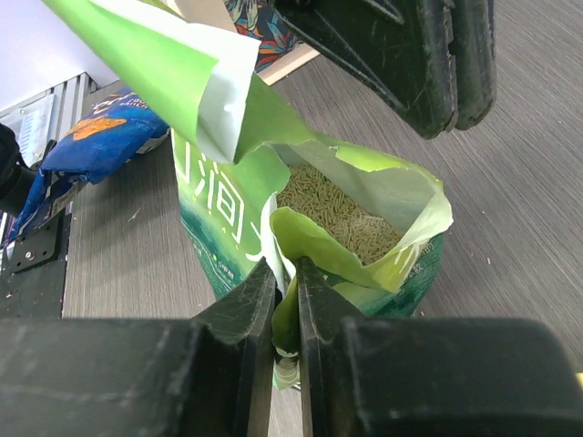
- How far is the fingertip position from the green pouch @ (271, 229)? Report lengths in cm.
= 2.8
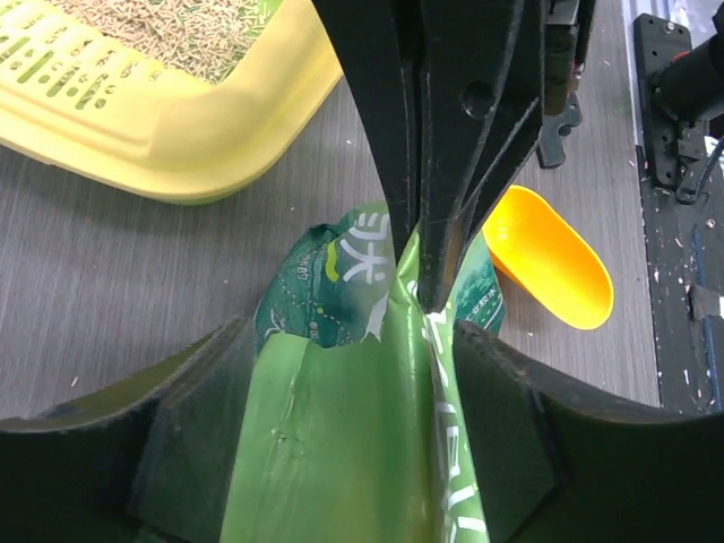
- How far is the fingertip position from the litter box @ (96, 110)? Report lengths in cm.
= 16.5
